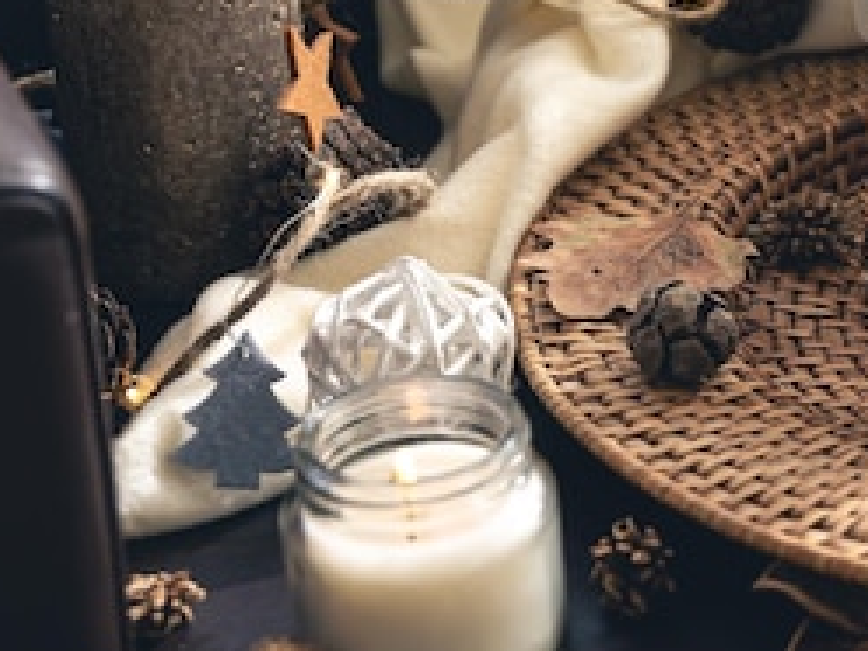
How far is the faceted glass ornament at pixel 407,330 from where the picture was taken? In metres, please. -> 1.180
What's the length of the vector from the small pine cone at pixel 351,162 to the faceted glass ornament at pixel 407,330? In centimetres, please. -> 12.1
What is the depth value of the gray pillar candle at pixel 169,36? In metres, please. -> 1.245
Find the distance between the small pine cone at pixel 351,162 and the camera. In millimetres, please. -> 1289
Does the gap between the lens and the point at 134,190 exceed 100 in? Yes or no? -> no
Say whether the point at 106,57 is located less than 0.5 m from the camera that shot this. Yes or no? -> no
